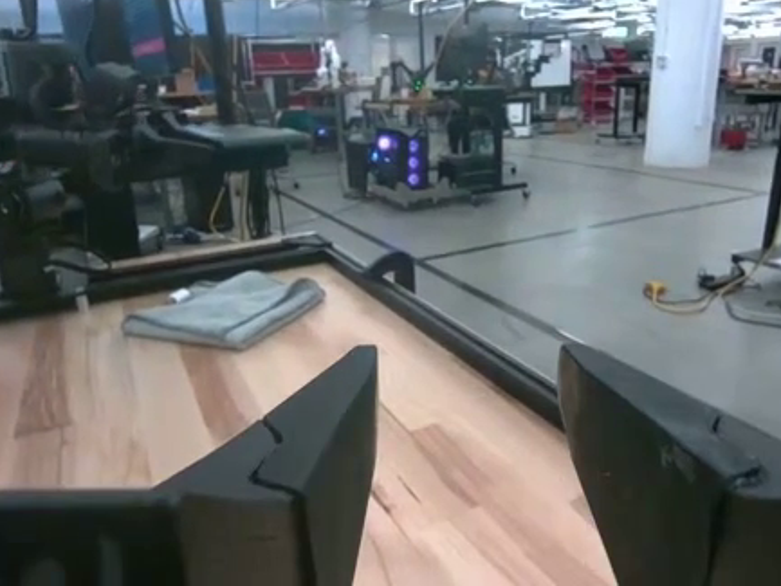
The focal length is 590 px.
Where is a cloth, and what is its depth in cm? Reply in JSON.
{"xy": [237, 309], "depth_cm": 62.9}
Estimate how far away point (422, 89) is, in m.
4.843
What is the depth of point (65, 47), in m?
0.594
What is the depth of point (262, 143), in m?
1.140
